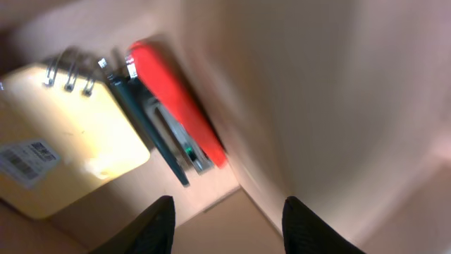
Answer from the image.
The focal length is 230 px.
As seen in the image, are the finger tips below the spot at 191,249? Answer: no
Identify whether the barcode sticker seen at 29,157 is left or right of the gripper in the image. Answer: left
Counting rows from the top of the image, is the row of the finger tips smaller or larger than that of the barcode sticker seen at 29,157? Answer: larger
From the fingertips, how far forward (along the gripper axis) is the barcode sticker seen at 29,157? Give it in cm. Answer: approximately 4 cm
